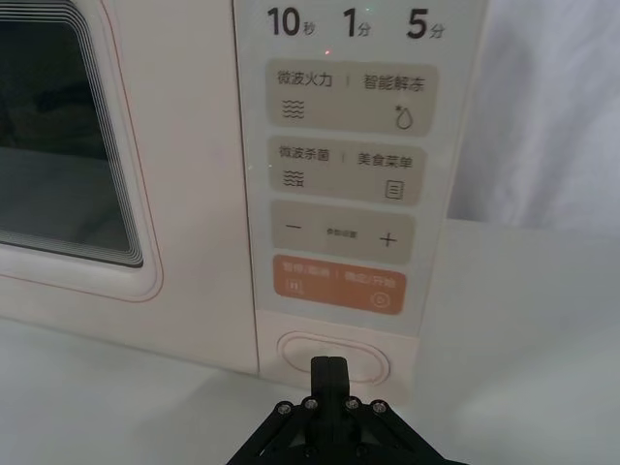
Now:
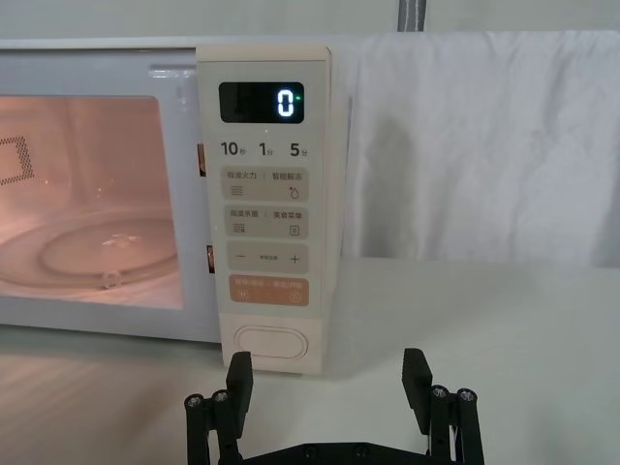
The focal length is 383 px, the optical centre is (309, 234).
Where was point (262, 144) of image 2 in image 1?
[349, 12]
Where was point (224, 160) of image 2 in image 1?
[272, 47]
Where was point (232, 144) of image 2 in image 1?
[290, 13]
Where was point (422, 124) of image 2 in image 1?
[553, 37]
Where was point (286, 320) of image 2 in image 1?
[360, 331]
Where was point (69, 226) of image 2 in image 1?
hidden
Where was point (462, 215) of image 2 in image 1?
[586, 171]
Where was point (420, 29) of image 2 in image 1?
out of view
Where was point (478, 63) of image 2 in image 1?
out of view
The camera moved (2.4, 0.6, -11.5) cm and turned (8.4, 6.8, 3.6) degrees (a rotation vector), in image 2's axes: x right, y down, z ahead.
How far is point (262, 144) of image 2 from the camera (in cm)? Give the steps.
Match in image 1: (349, 12)
Lens distortion: small
Corrected for the turn = (349, 12) rotated by (-8.4, -6.8, -3.6) degrees = (291, 82)
Parallax in y = 82 − 144 = -62 px
Pixels from centre = 82 − 234 = -152 px
Depth = (focal length × move down − pixels from centre × move ahead) / parallax = (383 × 0.6 − (-152) × (-11.5)) / (-62) = (229.8 − 1748) / (-62) = -1518.2 / (-62) = 24.5 cm
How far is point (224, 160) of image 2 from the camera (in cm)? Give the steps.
Match in image 1: (272, 47)
Lens distortion: small
Corrected for the turn = (272, 47) rotated by (-8.4, -6.8, -3.6) degrees = (219, 113)
Parallax in y = 113 − 160 = -47 px
Pixels from centre = 113 − 234 = -121 px
Depth = (focal length × move down − pixels from centre × move ahead) / parallax = (383 × 0.6 − (-121) × (-11.5)) / (-47) = (229.8 − 1391.5) / (-47) = -1161.7 / (-47) = 24.7 cm
